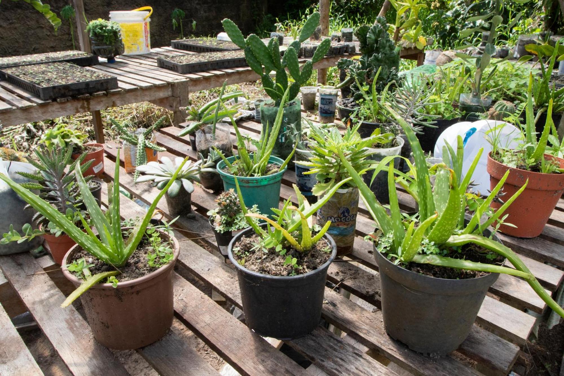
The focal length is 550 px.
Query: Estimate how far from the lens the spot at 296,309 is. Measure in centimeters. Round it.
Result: 122
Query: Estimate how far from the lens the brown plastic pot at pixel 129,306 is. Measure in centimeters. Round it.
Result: 121
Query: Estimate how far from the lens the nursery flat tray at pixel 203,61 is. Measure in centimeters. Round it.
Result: 261
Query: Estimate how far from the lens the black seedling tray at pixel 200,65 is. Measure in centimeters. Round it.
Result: 260
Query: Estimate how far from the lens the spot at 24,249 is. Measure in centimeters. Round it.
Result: 153
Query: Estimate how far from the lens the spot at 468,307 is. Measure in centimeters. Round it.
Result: 116
